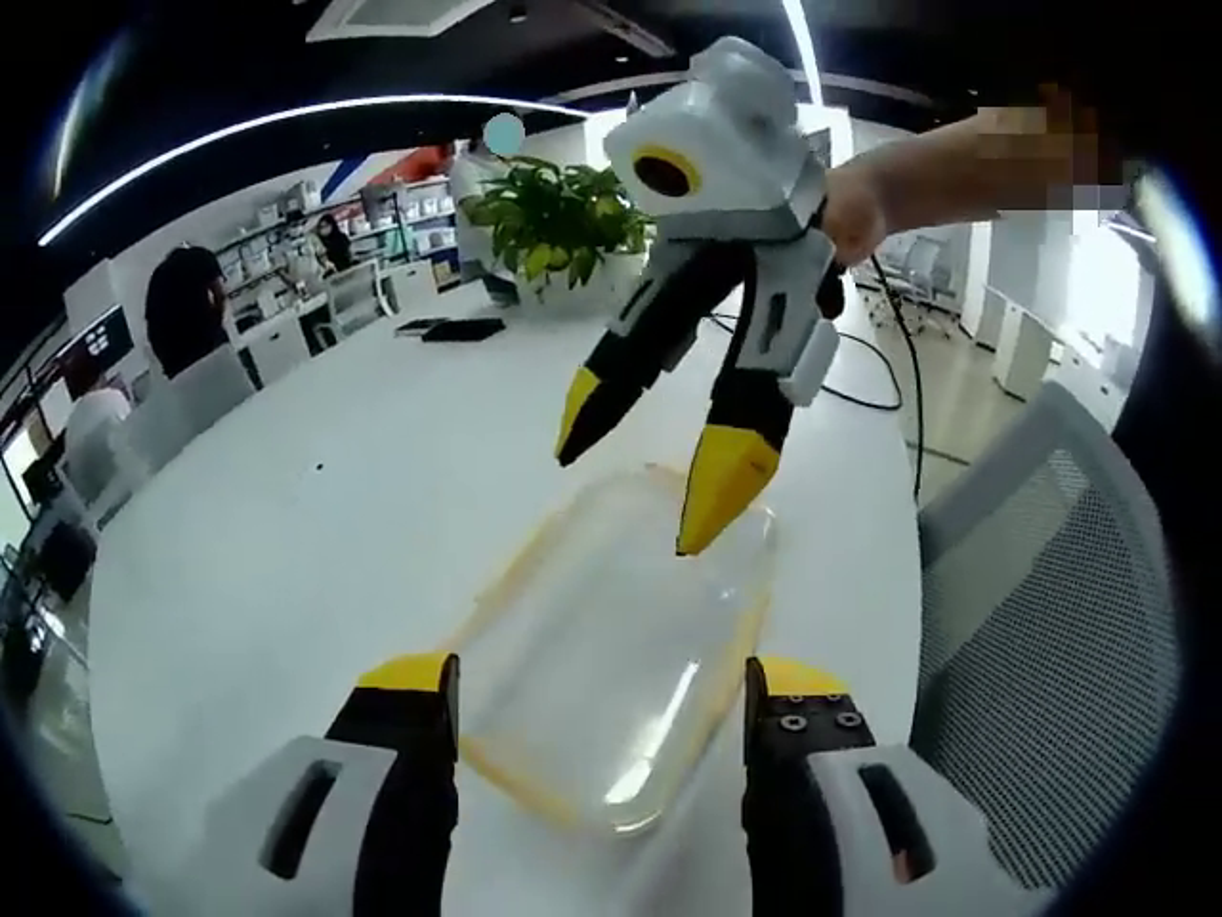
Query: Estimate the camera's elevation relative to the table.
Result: 8.4 in
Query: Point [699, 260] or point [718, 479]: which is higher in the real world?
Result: point [699, 260]
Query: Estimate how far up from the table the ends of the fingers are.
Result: 3.8 in
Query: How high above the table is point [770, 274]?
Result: 7.3 in
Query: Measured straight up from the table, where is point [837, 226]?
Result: 8.2 in
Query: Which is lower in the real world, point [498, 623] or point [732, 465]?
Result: point [498, 623]
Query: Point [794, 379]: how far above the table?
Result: 6.3 in
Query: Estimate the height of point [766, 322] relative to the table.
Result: 6.7 in
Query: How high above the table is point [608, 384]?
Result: 5.1 in
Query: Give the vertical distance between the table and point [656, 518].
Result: 0.0 in
